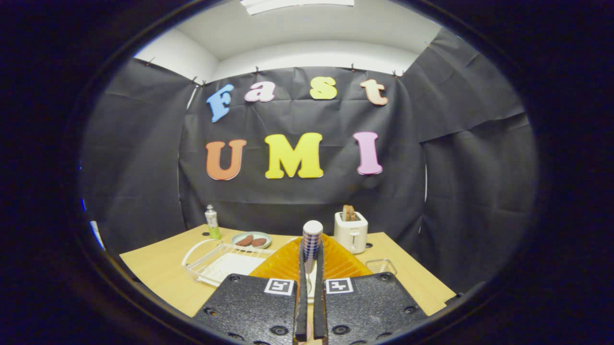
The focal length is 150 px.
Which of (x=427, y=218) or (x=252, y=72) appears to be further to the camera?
(x=252, y=72)

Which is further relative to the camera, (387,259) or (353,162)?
(353,162)

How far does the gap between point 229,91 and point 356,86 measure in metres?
1.012

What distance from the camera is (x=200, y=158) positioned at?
0.874 metres

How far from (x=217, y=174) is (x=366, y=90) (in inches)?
50.13

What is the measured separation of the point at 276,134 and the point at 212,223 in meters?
0.693

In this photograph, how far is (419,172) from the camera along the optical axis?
2.903 ft

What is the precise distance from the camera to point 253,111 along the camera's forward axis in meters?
0.923

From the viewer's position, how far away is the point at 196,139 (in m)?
0.878

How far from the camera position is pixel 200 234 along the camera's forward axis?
2.009 ft

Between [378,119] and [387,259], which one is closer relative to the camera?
[387,259]

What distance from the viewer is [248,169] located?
893mm

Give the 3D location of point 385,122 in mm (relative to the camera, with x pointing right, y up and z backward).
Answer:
(508, 423, -914)

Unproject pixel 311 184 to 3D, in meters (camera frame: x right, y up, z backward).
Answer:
(-0.002, -0.057, -0.900)

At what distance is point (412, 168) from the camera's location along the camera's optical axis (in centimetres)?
89.6

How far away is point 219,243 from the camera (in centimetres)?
56.3

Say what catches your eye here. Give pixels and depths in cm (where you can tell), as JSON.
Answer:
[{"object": "orange plate", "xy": [336, 262]}, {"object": "spoon", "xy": [311, 249], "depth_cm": 10.0}, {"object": "dish rack", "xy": [216, 263], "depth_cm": 37.1}]

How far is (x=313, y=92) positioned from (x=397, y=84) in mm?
747
